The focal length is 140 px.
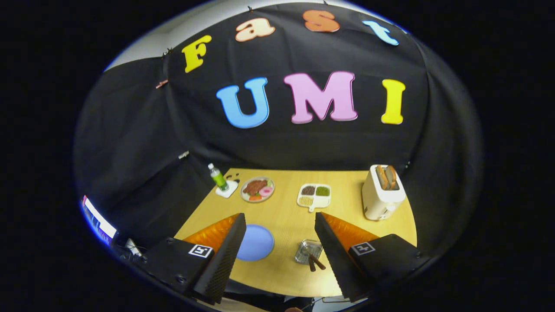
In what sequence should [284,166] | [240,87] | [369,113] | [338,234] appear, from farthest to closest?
[284,166] > [240,87] > [369,113] > [338,234]

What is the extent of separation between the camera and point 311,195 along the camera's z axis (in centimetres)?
66.8

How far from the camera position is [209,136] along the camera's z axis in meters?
0.97

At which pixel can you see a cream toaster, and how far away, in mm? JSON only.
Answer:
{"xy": [381, 193], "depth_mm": 399}

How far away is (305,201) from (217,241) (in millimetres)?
598

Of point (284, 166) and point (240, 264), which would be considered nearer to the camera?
point (240, 264)

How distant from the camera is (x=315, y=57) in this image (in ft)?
1.67

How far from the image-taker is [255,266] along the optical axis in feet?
1.24

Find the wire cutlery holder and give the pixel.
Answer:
(306, 249)

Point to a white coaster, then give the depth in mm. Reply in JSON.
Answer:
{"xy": [229, 192], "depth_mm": 817}

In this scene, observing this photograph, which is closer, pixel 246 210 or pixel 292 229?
pixel 292 229

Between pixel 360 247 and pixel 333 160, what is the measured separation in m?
0.85

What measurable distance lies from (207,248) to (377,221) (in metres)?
0.63

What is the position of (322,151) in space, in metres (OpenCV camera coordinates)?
(0.255, -0.070, 0.840)

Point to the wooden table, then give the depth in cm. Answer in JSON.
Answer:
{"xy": [286, 217], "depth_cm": 59.4}

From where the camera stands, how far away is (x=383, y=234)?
37.1 cm

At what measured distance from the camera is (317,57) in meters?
0.51

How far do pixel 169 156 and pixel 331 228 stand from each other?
3.950 feet

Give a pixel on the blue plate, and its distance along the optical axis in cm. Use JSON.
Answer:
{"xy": [256, 242], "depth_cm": 48.2}

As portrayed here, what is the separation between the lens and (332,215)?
54.8cm

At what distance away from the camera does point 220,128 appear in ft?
2.97

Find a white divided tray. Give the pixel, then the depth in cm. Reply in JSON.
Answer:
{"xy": [314, 196], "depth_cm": 65.5}

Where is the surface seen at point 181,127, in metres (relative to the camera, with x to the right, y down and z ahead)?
(-0.809, -0.323, 0.928)
